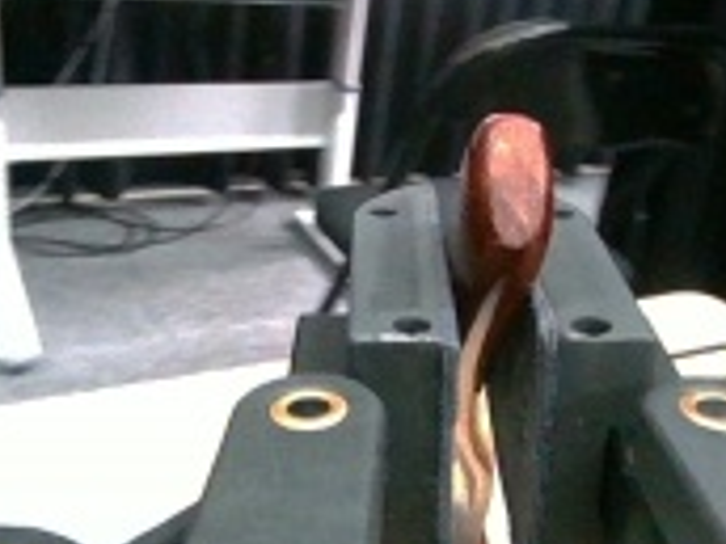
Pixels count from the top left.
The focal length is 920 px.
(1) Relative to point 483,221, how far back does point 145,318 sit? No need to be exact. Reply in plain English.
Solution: Roughly 1.70 m.
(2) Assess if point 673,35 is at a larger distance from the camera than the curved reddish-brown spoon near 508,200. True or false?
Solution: True.
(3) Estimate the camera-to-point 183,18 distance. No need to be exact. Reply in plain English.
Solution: About 2.01 m.
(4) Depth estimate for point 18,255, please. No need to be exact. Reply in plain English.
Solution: The camera is 1.97 m from point 18,255.
